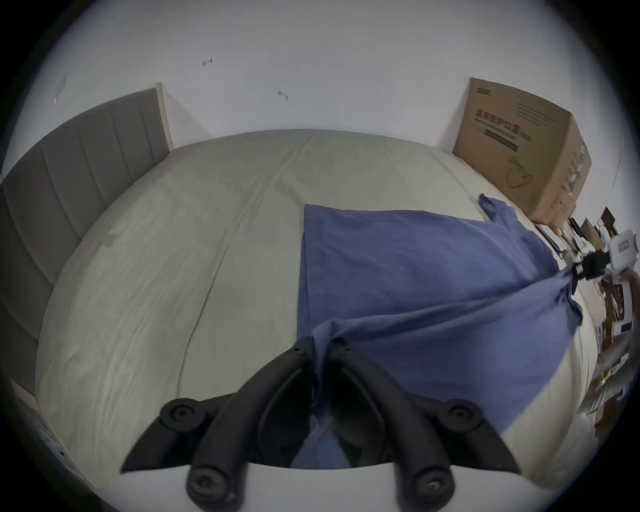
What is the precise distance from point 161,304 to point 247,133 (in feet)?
2.691

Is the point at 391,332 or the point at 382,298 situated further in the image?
the point at 382,298

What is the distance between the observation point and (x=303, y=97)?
62.0cm

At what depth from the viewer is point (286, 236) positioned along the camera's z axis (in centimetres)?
24.1

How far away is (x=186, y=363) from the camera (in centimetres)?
12.7

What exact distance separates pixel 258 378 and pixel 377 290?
0.143m

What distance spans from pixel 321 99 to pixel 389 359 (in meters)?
0.911

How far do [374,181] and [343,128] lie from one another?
56.9 centimetres

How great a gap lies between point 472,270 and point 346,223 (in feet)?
0.605

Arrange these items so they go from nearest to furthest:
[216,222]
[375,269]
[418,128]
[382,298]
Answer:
[382,298] → [375,269] → [216,222] → [418,128]

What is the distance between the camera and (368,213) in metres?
0.278

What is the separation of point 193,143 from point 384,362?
1072mm

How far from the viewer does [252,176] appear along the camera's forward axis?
360 mm

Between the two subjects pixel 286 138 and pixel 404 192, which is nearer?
pixel 404 192

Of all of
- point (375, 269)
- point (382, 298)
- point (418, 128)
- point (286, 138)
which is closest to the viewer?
point (382, 298)

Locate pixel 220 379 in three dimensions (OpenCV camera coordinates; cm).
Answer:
(-8.4, 10.4, 12.4)

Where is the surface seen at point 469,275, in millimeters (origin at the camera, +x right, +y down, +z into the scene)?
(188, 24, 189)

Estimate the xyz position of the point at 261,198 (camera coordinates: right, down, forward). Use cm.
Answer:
(-9.9, -9.9, 30.1)

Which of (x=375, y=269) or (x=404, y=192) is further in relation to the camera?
(x=404, y=192)

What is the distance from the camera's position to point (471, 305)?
16.2 cm

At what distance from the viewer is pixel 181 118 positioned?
0.573m

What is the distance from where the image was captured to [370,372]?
0.067m

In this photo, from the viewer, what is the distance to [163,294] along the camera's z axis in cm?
17.0
